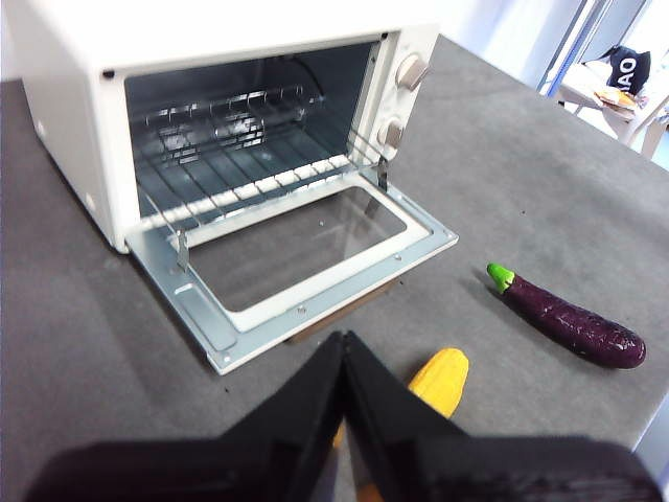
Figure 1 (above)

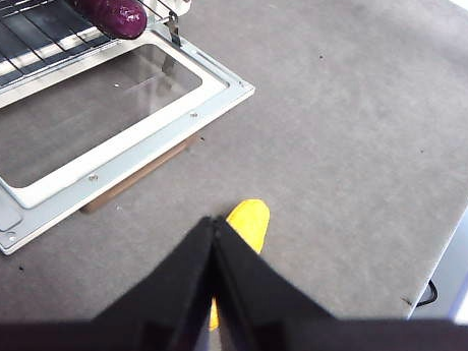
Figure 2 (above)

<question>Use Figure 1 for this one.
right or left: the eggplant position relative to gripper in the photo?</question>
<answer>right</answer>
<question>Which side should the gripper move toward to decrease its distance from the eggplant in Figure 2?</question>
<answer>left</answer>
